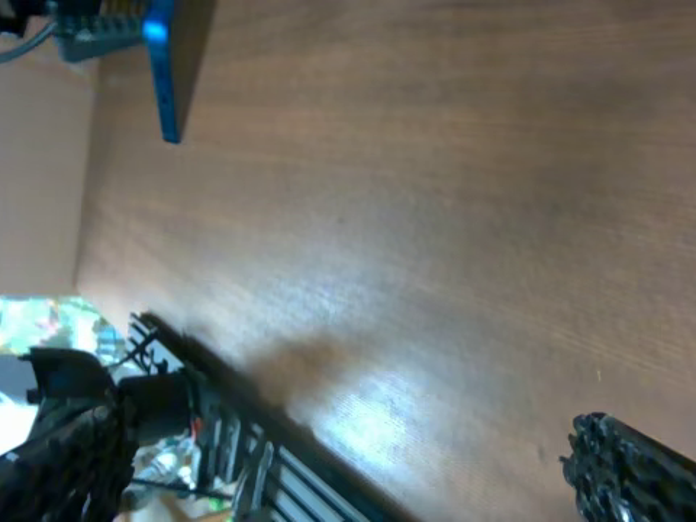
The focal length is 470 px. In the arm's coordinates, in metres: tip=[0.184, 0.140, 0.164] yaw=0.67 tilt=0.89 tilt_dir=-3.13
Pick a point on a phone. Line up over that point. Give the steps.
Phone: at (177, 22)
Spot straight below the gripper: (619, 354)
Offset right in the image ≈ -0.104 m
Offset up in the image ≈ 0.132 m
Image right, in the arm's axes = (cos(yaw), sin(yaw)) = (cos(0.67), sin(0.67)) = (0.784, 0.621)
Image up, in the arm's axes = (-sin(yaw), cos(yaw)) = (-0.621, 0.784)
Move = offset right × image right + offset up × image up = -0.104 × (0.784, 0.621) + 0.132 × (-0.621, 0.784) = (-0.164, 0.039) m
Goal = tip + move = (0.184, 0.140) + (-0.164, 0.039) = (0.020, 0.179) m
Distance to move = √((-0.164)² + 0.039²) = 0.169 m
Lined up before moving (within 0.02 m)? 0.169 ≥ 0.02, so no
